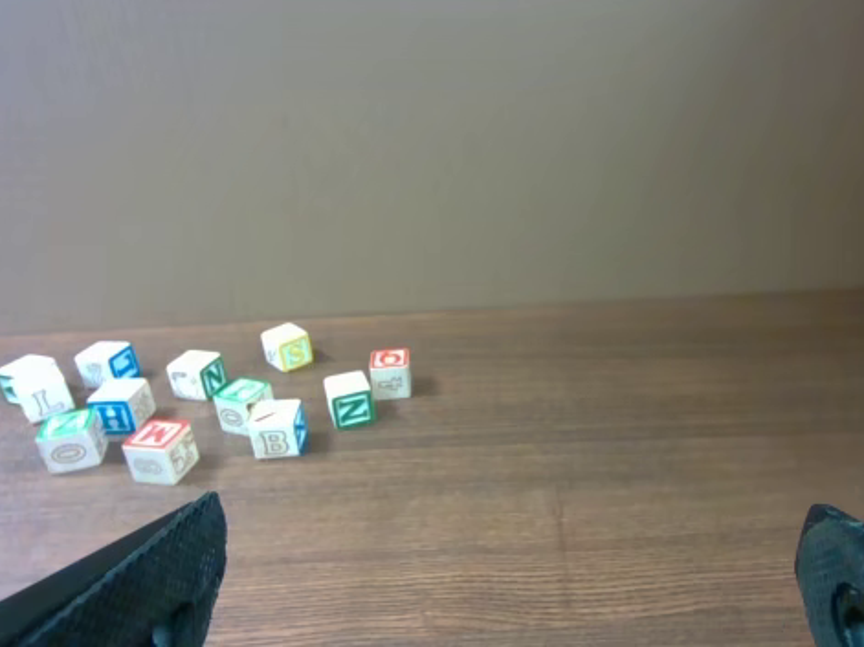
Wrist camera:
How far are the fingers' ends from the red-faced cube @ 160,451 (mm)? Reply in plain English.
approx 368 mm
